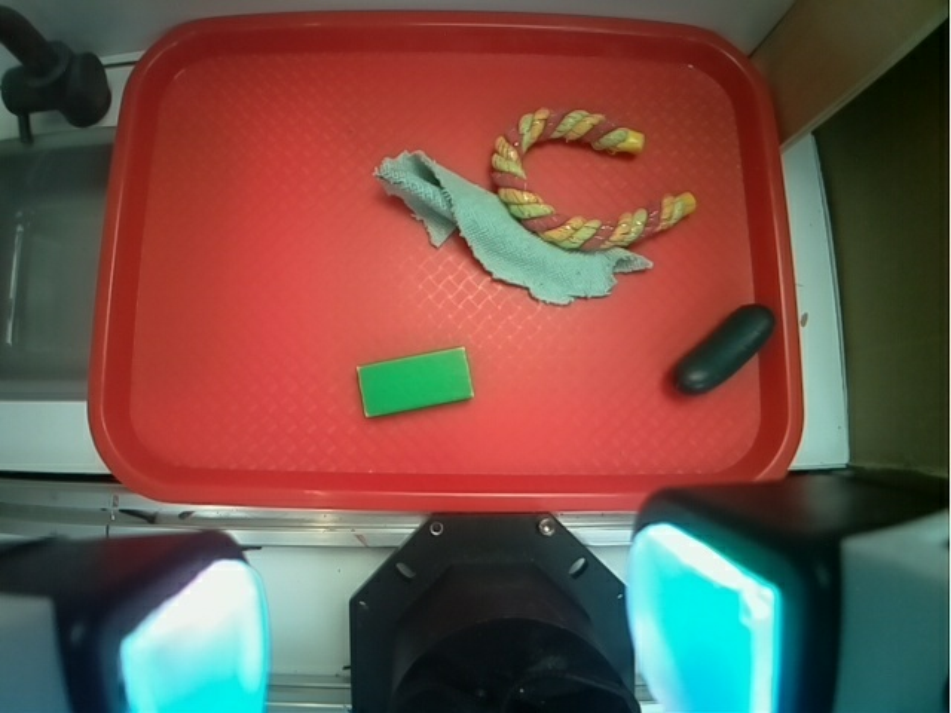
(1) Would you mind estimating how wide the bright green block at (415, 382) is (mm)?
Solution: About 30 mm across.
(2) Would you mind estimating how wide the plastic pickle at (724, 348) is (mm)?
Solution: About 26 mm across.
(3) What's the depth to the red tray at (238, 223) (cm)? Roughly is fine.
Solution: Estimated at 30 cm.
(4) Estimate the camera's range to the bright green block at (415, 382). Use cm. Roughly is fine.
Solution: Maybe 28 cm.
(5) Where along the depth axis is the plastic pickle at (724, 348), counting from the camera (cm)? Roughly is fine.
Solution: Its depth is about 28 cm.
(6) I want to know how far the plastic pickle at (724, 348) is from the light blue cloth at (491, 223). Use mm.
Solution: Estimated: 154 mm.
